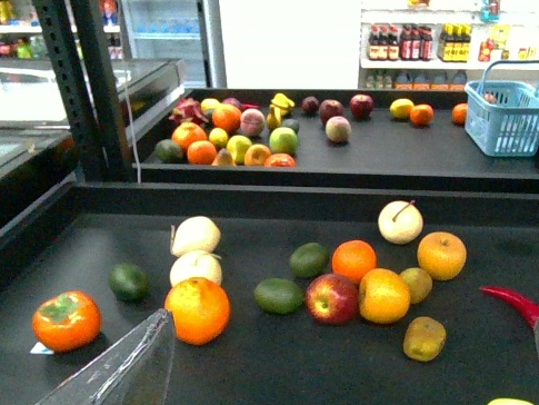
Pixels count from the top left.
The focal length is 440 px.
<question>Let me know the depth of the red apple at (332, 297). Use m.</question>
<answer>0.677 meters</answer>
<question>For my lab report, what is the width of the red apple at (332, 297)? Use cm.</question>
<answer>8.2 centimeters</answer>
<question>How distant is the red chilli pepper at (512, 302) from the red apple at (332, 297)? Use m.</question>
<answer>0.315 meters</answer>
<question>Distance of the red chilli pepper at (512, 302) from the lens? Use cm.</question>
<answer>74.5 centimeters</answer>
